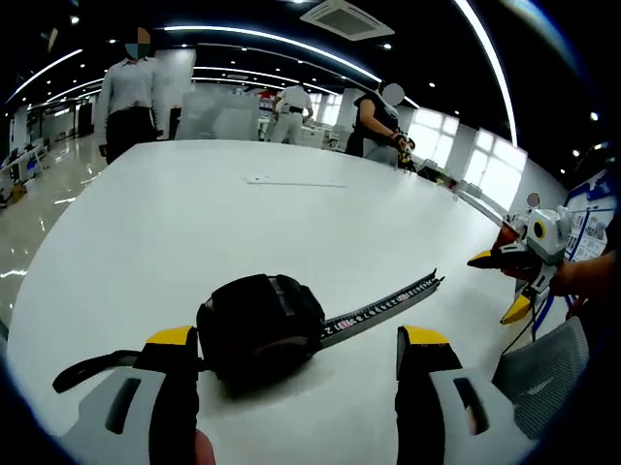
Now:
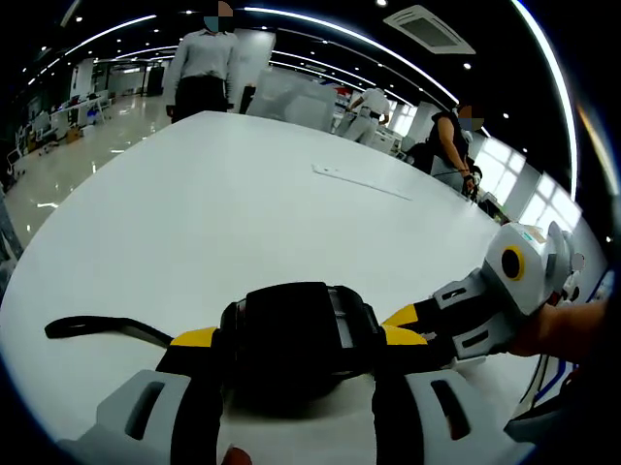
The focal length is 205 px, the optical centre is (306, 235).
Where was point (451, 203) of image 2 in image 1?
[387, 180]
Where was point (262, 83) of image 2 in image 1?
[187, 103]
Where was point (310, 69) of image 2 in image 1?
[232, 78]
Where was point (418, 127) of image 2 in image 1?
[346, 114]
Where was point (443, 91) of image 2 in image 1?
[366, 74]
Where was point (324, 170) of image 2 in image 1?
[255, 179]
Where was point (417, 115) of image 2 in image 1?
[343, 103]
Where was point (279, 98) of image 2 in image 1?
[206, 114]
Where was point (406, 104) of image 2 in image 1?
[330, 94]
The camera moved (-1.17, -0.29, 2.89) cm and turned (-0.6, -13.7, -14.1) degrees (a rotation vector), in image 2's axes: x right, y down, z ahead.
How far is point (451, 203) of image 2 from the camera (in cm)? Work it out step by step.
In image 1: (387, 180)
Lens distortion: too large to triangulate
Estimated depth ≈ 78.8 cm
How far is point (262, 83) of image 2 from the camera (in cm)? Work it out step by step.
In image 1: (187, 103)
Lens distortion: too large to triangulate
Estimated depth ≈ 85.8 cm
